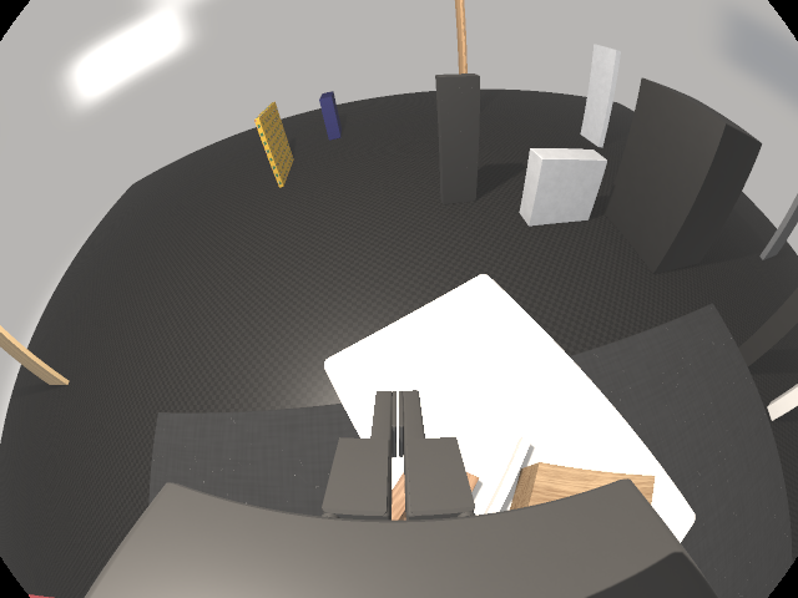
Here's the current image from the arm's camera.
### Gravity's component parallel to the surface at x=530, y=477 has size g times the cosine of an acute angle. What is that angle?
about 1 degree

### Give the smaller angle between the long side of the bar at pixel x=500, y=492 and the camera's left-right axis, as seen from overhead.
about 60 degrees

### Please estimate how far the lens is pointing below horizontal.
about 52 degrees

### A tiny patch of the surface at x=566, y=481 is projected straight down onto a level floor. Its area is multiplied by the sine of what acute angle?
about 90 degrees

